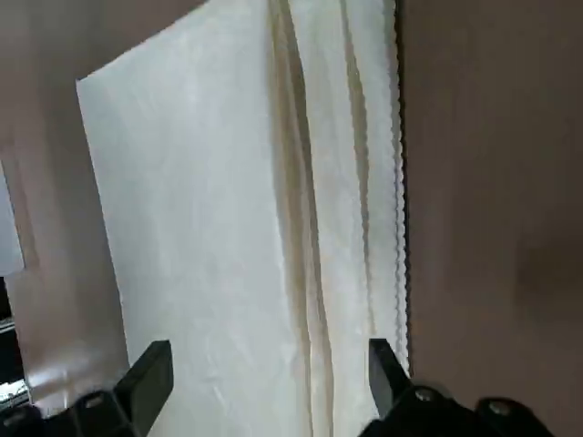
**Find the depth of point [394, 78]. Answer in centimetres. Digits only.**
17.5

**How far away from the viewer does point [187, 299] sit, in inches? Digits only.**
13.7

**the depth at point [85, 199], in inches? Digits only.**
20.0

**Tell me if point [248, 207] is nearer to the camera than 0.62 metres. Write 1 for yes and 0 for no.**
1

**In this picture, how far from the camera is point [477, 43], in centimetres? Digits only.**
15.0

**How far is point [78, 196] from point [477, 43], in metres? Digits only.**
0.549

